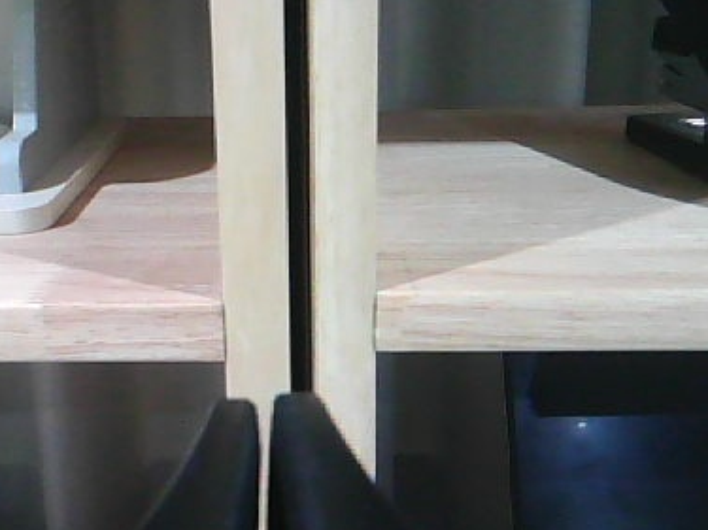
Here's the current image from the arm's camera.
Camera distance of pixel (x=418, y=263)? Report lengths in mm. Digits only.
288
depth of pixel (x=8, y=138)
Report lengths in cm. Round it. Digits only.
37
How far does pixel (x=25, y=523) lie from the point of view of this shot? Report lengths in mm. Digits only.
699
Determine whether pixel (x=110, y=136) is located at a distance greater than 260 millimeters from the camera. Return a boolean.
true
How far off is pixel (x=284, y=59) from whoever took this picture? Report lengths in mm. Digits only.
241
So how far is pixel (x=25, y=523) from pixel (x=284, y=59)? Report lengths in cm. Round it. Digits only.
57
